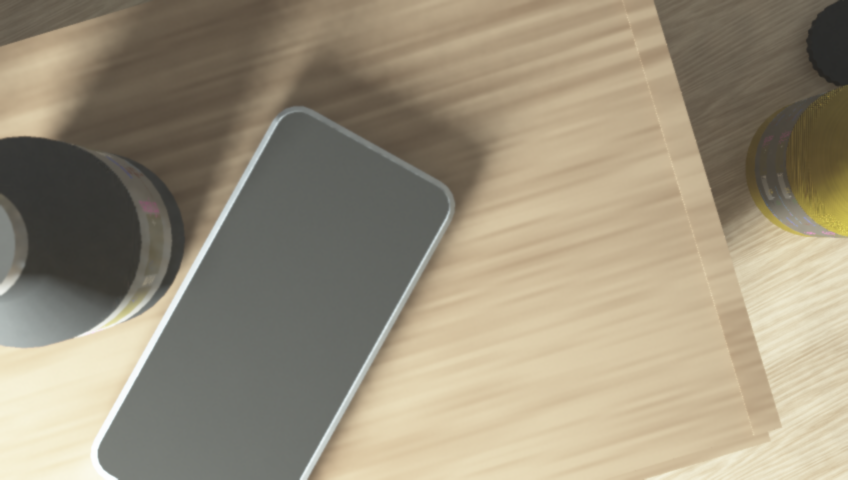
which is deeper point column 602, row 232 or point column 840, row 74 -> point column 840, row 74
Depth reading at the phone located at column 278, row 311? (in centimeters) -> 74.0
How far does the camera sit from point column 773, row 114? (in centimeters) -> 137.2
